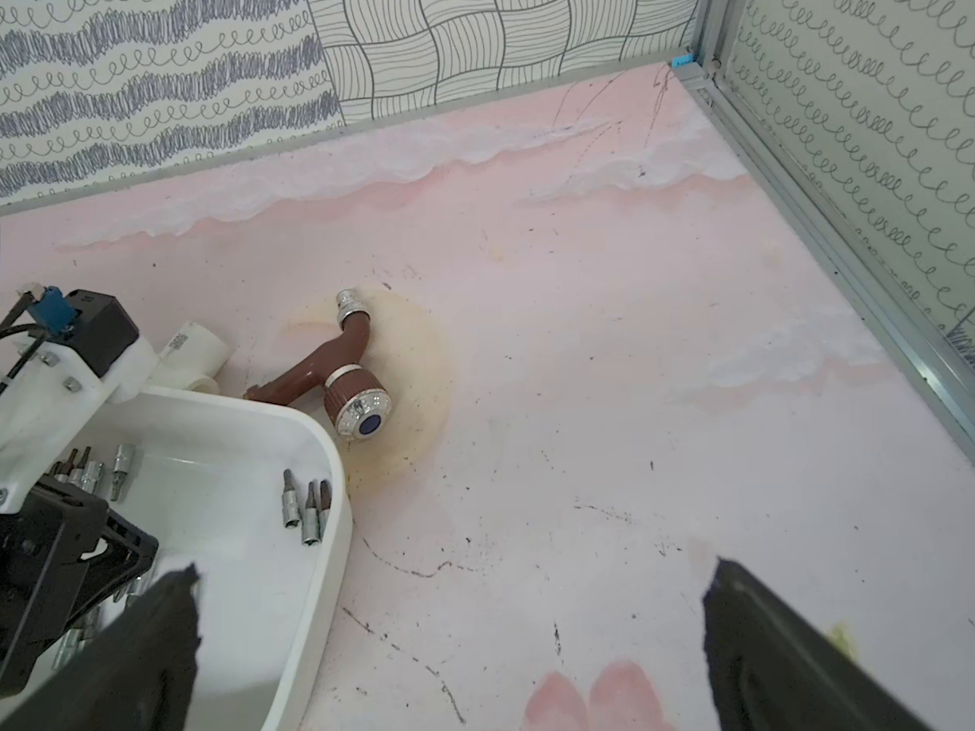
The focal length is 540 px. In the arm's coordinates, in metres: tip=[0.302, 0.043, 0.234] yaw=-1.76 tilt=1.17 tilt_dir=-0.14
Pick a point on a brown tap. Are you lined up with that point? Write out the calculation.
Brown tap: pixel (342, 374)
Going straight down, the gripper lands at: (506, 710)
Error right in the image ≈ -0.090 m
Error up in the image ≈ 0.159 m
Image right, in the arm's axes = (cos(yaw), sin(yaw)) = (cos(-1.76), sin(-1.76)) = (-0.188, -0.982)
Image up, in the arm's axes = (-sin(yaw), cos(yaw)) = (0.982, -0.188)
Move = error right × image right + error up × image up = -0.090 × (-0.188, -0.982) + 0.159 × (0.982, -0.188) = (0.173, 0.058) m
Target = tip + move = (0.302, 0.043) + (0.173, 0.058) = (0.475, 0.101) m
Distance to move = √(0.173² + 0.058²) = 0.182 m
Lined up (within 0.02 m)? 0.182 ≥ 0.02, so no
